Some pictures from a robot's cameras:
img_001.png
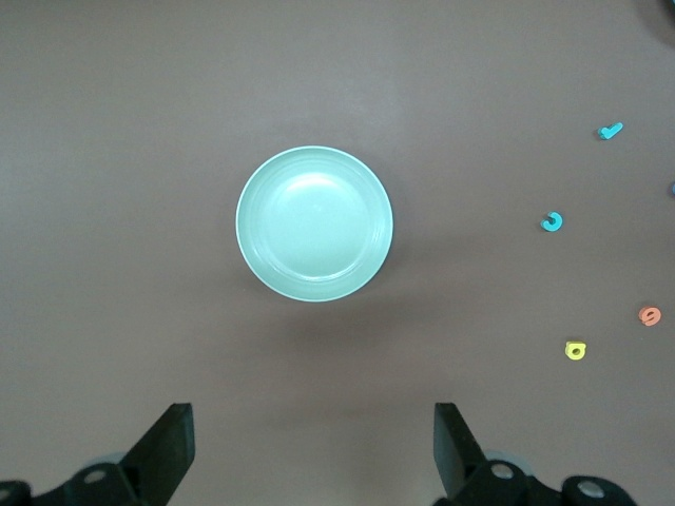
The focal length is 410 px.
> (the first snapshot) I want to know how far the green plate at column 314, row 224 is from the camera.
Maybe 21.0 in.
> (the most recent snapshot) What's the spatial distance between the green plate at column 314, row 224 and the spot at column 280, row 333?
Looks like 6.4 in.
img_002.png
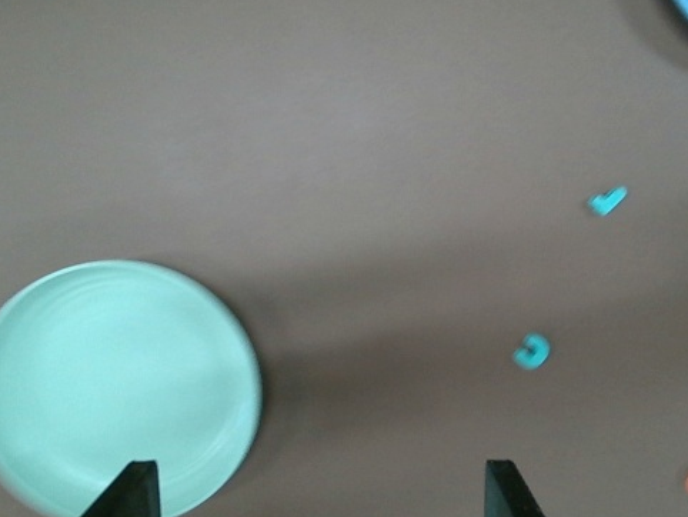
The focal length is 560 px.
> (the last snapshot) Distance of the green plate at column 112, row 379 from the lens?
16.2 in from the camera.
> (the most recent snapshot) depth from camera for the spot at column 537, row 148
Depth: 16.6 in.
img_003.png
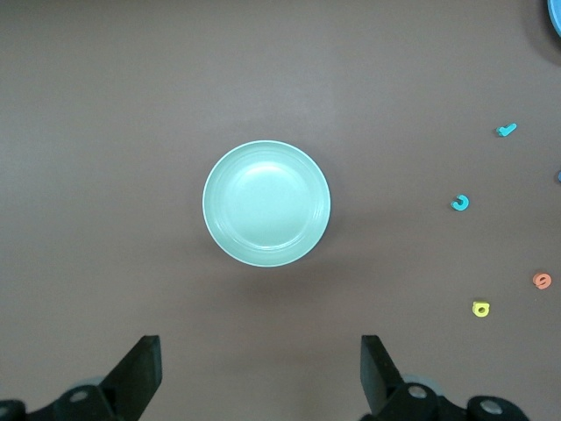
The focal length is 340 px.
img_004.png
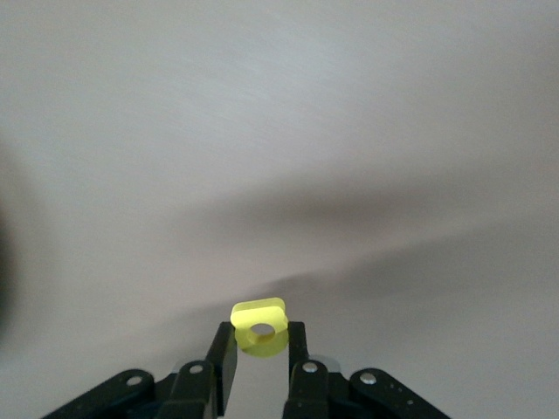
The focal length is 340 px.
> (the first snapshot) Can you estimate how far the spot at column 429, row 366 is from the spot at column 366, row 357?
Around 3.6 in, point to point.
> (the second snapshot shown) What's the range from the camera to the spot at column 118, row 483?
It's roughly 5.3 in from the lens.
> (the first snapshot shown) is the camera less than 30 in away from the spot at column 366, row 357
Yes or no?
Yes
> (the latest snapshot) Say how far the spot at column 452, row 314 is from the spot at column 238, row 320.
Roughly 5.3 in.
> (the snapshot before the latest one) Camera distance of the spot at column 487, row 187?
21.4 in, roughly.
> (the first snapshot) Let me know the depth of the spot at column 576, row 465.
The camera is 23.9 in from the spot at column 576, row 465.
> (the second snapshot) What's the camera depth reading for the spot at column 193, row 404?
It's roughly 16.4 in from the lens.
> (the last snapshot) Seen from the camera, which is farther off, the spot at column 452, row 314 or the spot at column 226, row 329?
the spot at column 452, row 314
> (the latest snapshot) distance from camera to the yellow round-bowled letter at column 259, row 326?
Close to 6.8 in.
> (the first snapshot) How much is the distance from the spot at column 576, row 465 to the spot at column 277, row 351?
Best guess: 18.8 in.
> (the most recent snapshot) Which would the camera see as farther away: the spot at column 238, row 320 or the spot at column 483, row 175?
Probably the spot at column 483, row 175.
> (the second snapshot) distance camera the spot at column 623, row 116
Roughly 16.6 in.
